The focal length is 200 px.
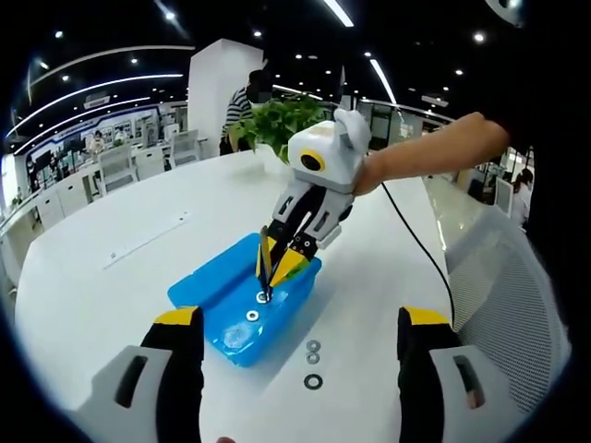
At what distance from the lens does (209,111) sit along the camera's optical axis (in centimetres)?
256.6

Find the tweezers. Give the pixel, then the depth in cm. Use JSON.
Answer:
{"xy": [265, 269], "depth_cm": 20.4}

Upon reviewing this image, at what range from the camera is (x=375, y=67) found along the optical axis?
306.3cm

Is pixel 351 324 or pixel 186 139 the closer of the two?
pixel 351 324

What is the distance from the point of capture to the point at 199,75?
7.832 ft

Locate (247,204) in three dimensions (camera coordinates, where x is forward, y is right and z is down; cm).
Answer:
(51.4, -14.3, -4.9)

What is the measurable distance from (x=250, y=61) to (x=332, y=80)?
252.3 centimetres

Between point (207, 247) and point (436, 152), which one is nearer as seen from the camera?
point (436, 152)

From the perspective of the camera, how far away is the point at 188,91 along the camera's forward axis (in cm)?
260.8

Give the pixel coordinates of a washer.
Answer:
[263,297]

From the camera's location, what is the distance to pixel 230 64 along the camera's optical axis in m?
2.318

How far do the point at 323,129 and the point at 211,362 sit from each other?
0.277m

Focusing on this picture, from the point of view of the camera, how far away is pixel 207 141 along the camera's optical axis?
8.850ft

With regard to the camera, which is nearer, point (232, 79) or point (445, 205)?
point (232, 79)

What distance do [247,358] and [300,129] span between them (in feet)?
2.137

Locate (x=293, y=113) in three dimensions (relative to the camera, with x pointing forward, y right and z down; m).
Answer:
(0.609, -0.023, -0.385)

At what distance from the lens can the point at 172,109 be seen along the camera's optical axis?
375.4 centimetres

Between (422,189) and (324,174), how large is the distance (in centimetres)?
81.3

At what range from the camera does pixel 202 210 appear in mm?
468
